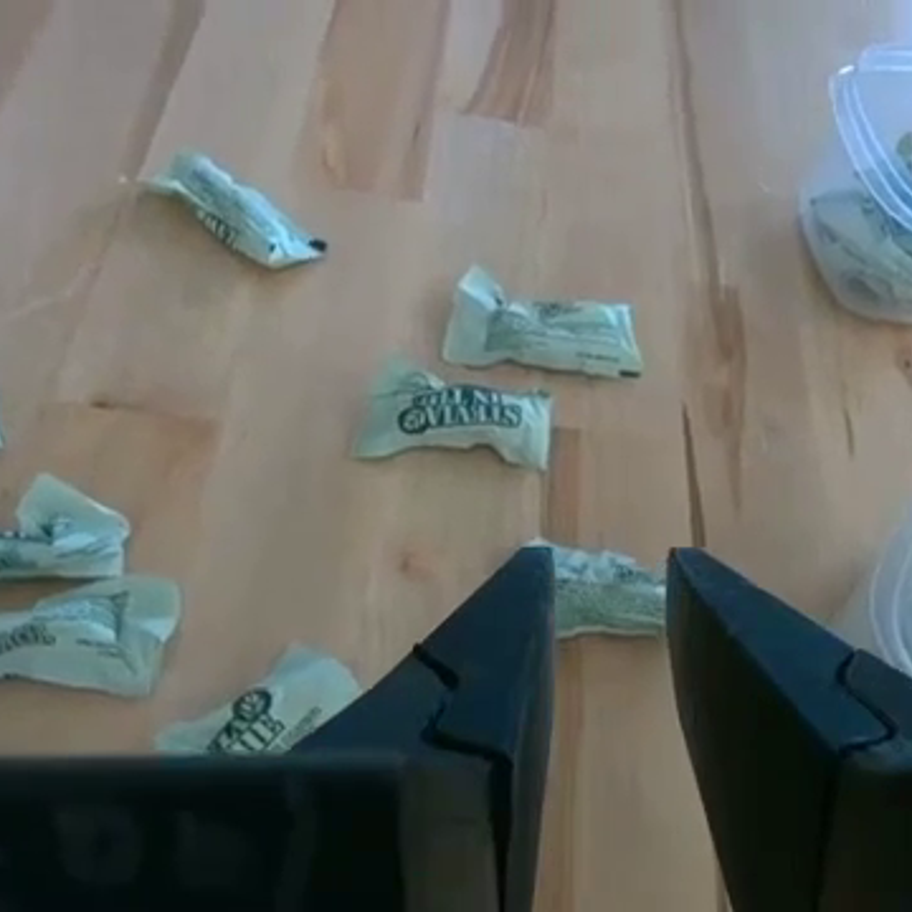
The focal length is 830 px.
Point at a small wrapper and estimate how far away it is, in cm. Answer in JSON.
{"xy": [429, 414], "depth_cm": 22.2}
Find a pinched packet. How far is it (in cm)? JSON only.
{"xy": [89, 637], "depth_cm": 17.7}
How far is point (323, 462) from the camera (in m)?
0.22
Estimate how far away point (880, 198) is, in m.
0.24
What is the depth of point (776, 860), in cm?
7.5
